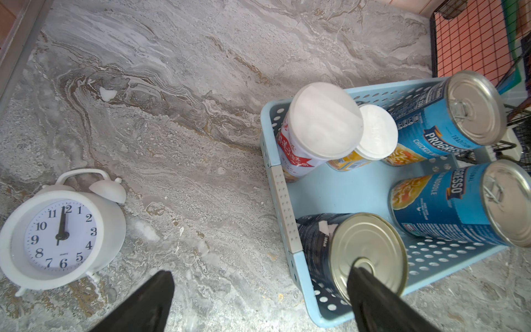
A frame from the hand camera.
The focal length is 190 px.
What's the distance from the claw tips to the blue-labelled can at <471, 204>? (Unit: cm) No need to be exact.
Estimated at 24 centimeters.

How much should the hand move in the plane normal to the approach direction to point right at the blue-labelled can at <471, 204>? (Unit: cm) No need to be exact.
Go 22 centimeters right and 3 centimeters down.

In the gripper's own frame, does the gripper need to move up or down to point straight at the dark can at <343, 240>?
For pointing at the dark can at <343, 240>, the required vertical shift in the gripper's own frame is down.

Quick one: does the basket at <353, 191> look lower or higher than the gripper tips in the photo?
In the photo, the basket at <353, 191> appears higher than the gripper tips.

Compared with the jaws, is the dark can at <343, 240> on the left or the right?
From what I can see, right.

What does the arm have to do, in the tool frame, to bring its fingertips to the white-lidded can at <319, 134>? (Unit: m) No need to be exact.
It's 0.05 meters right, 0.04 meters up and 0.08 meters forward in the gripper's frame.

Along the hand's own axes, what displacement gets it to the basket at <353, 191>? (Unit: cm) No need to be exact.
Using the gripper's own axes, the move from the fingertips to the basket at <353, 191> is 14 centimeters right, 7 centimeters down and 17 centimeters forward.

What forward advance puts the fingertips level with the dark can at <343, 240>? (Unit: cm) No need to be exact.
5 centimeters forward.

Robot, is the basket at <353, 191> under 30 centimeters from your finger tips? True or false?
True.

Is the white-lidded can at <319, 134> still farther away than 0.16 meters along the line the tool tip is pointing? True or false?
False.

